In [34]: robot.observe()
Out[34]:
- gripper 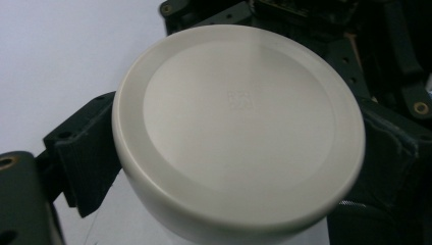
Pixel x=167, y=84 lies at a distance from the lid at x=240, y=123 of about 1.2 inches.
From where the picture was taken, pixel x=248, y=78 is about 3.4 inches away.
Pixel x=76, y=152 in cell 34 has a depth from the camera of 2.7 inches.
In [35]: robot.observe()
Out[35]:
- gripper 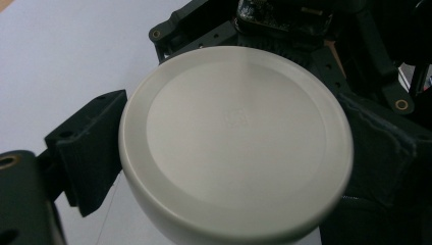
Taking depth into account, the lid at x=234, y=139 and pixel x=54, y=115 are 11.1 inches apart.
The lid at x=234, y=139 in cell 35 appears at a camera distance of 2.9 inches.
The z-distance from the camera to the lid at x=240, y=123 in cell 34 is 3.0 inches.
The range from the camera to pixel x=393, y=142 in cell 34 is 3.0 inches.
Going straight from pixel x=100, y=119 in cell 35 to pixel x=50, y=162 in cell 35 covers 0.7 inches.
